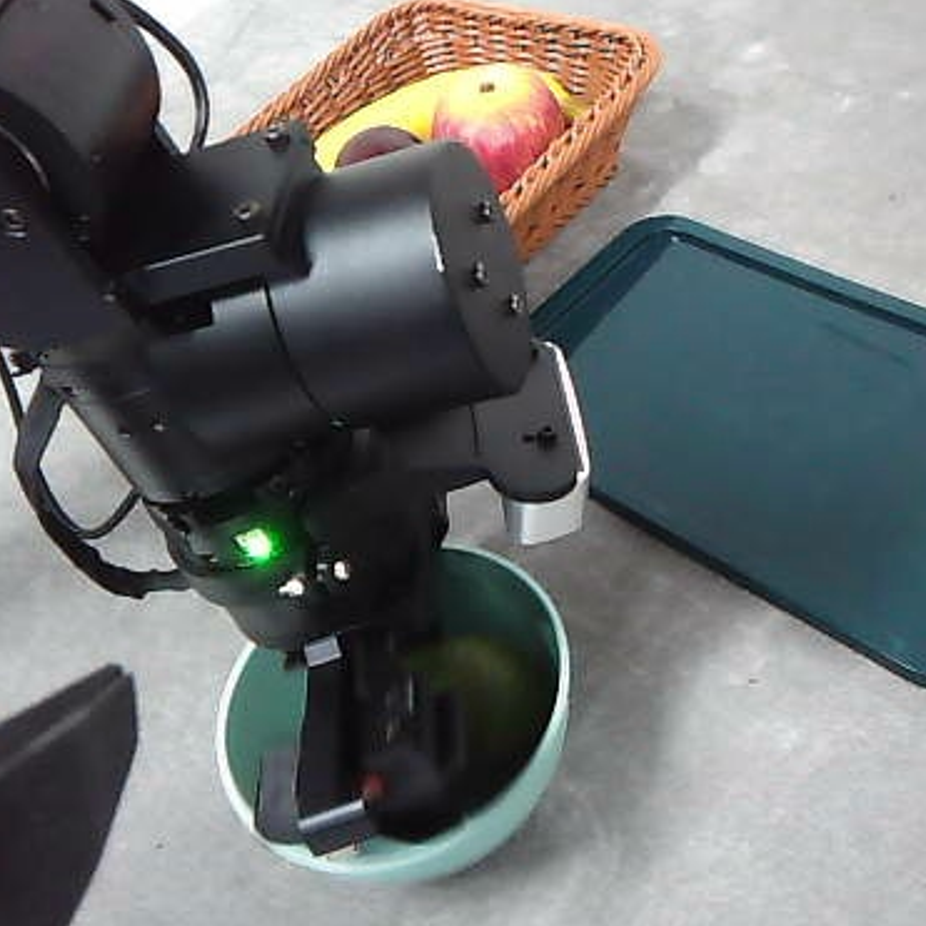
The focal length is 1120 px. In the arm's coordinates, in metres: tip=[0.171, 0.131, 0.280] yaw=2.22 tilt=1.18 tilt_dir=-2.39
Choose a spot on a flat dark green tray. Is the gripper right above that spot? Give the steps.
Flat dark green tray: at (854, 445)
Going straight down, the gripper lands: below the image
Offset right in the image ≈ 0.072 m
Offset up in the image ≈ 0.263 m
Image right, in the arm's axes = (cos(yaw), sin(yaw)) = (cos(2.22), sin(2.22)) = (-0.605, 0.797)
Image up, in the arm's axes = (-sin(yaw), cos(yaw)) = (-0.797, -0.605)
Move = offset right * image right + offset up * image up = 0.072 * (-0.605, 0.797) + 0.263 * (-0.797, -0.605) = (-0.253, -0.102) m
New position = tip + move = (0.171, 0.131) + (-0.253, -0.102) = (-0.082, 0.029) m
Length of the move = sqrt((-0.253)^2 + (-0.102)^2) = 0.273 m
Lined up (within 0.02 m)? 0.273 >= 0.02, so no
